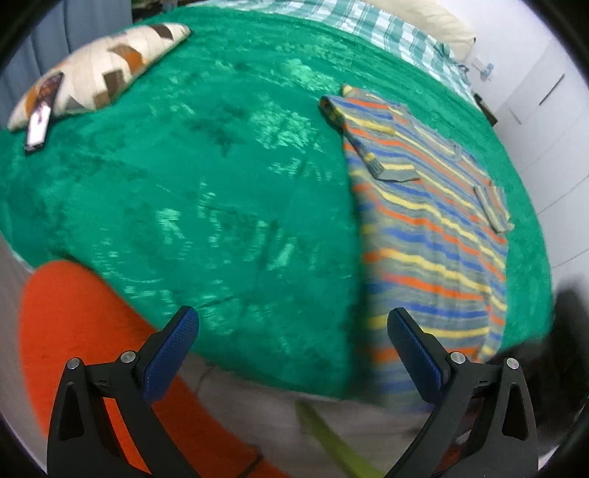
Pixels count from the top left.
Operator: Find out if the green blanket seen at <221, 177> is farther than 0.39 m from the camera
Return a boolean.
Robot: false
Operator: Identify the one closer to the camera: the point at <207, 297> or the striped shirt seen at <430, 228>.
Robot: The nearer one is the point at <207, 297>.
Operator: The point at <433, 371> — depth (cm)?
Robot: Roughly 6.2 cm.
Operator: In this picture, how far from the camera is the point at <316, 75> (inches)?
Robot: Maybe 13.8 in.
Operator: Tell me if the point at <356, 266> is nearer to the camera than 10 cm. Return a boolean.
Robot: false
